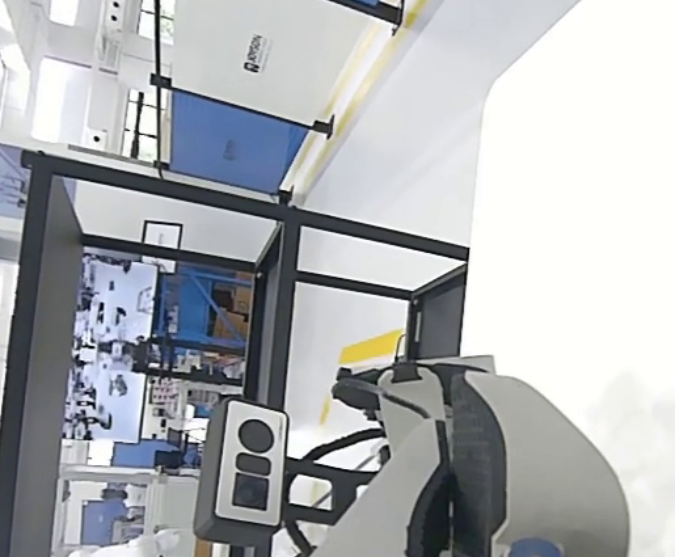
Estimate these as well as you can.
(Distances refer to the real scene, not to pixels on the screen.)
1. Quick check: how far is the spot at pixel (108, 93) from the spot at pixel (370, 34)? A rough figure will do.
2.4 m
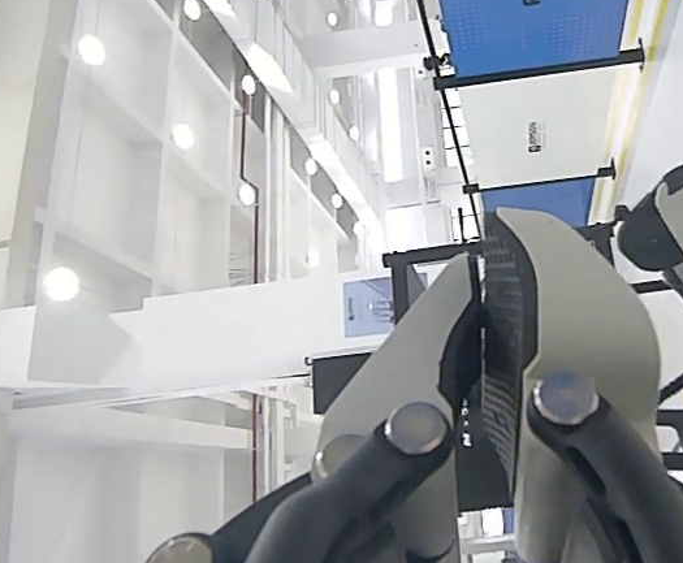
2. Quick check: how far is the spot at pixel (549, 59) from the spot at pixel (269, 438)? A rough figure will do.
3.0 m
